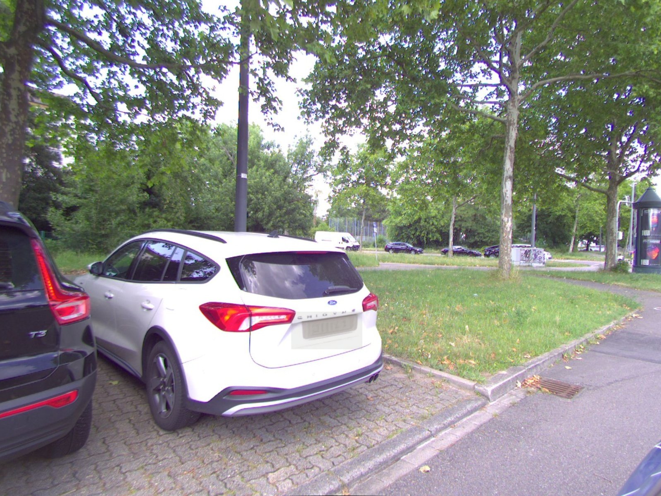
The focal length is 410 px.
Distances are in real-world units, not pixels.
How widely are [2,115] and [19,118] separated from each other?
0.81ft

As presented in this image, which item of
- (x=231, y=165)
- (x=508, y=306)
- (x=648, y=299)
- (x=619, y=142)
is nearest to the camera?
(x=508, y=306)

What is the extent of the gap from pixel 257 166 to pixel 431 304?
70.8 feet

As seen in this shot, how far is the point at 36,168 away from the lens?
22.4m

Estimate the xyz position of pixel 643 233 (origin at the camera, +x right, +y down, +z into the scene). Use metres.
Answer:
(19.31, -0.88, 24.87)

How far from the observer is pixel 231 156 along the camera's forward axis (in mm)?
28646

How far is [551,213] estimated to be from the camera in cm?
6666

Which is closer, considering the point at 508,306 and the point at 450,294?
the point at 508,306

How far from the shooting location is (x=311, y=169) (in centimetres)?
2804

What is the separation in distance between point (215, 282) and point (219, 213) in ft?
73.3

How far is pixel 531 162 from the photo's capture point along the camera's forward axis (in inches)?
769

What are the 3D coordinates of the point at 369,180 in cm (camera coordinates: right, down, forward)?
(423, -700, 4385)

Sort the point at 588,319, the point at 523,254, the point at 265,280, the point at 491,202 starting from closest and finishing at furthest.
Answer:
1. the point at 265,280
2. the point at 588,319
3. the point at 523,254
4. the point at 491,202

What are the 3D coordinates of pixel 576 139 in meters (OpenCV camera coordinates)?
(9.90, -4.22, 16.28)

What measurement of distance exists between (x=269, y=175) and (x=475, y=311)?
82.3 ft

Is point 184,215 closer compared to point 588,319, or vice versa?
point 588,319

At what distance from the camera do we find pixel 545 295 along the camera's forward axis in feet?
31.7

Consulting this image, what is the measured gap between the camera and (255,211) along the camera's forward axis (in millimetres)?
26589

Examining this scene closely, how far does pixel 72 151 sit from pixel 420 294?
478 inches

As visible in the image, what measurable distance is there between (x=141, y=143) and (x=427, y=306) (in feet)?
34.9

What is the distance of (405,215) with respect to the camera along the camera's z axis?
6415 cm

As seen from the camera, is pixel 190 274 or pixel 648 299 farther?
pixel 648 299

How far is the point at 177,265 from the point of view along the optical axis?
348 centimetres
